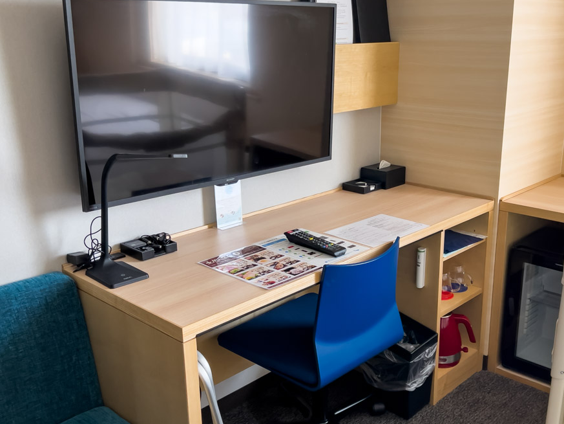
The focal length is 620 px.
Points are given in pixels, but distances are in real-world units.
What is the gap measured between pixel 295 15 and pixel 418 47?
69 cm

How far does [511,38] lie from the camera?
2.31 meters

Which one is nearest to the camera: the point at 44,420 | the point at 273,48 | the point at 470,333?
the point at 44,420

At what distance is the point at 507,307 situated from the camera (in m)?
2.59

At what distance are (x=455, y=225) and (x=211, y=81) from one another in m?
1.13

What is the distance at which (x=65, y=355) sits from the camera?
1.82 m

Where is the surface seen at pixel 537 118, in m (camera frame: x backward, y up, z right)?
(-2.58, 0.40, 1.09)

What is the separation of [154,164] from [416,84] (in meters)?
1.29

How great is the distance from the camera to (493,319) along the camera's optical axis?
2613 millimetres

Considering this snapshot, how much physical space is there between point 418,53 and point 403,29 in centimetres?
13

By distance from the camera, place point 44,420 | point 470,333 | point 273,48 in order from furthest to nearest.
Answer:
point 470,333
point 273,48
point 44,420

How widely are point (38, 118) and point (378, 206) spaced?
49.9 inches

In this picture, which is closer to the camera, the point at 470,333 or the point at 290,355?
the point at 290,355

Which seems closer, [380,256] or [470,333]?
[380,256]

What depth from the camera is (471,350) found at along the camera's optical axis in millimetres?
2672

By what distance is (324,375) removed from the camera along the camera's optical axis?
1.82m

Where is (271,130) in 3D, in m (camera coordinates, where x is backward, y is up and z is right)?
(-2.23, 0.29, -0.04)

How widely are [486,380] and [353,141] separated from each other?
1185 mm

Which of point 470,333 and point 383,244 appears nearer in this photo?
point 383,244

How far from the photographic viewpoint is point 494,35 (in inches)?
92.7

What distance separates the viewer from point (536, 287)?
258cm

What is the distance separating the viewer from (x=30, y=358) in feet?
5.75

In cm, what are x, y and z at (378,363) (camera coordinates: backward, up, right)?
(-235, -58, 37)
